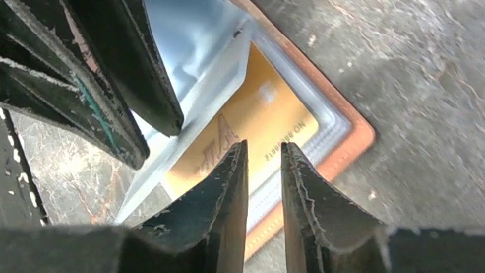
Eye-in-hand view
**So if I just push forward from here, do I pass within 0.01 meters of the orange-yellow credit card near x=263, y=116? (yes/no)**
no

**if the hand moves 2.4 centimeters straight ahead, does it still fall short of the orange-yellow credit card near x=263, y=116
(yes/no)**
yes

